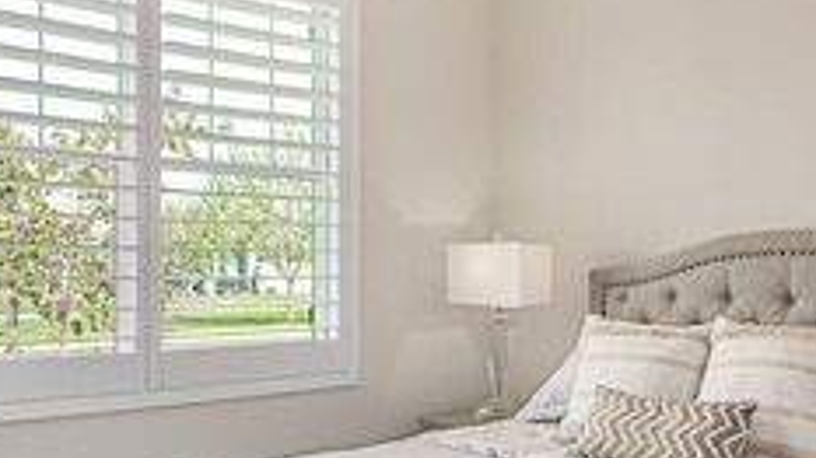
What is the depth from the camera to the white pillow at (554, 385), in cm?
324.4
